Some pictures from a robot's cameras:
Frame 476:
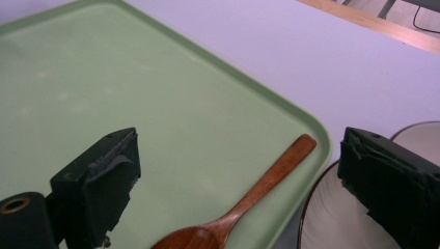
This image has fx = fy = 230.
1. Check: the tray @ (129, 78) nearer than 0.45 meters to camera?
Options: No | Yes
Yes
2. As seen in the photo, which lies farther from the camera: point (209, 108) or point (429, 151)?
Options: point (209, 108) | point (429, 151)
point (209, 108)
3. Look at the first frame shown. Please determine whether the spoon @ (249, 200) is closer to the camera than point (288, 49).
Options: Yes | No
Yes
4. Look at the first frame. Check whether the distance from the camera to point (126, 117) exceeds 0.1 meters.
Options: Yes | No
Yes
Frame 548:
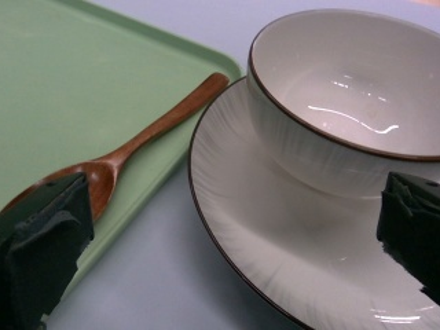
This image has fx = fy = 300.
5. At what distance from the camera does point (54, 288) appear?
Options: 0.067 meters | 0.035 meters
0.067 meters
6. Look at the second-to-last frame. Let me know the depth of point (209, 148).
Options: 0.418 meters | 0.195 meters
0.195 meters
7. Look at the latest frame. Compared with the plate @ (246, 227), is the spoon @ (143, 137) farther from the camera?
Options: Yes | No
Yes
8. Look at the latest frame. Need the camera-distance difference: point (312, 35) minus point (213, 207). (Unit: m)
0.024 meters
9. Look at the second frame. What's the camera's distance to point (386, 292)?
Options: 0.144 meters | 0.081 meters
0.144 meters
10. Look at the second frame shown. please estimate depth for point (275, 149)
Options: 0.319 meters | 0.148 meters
0.148 meters
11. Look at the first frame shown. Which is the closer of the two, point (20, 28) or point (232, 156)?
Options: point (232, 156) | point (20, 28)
point (232, 156)
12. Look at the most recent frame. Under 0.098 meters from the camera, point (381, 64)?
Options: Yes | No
No
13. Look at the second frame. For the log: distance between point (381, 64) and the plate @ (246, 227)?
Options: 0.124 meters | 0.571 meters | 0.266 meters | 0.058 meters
0.124 meters
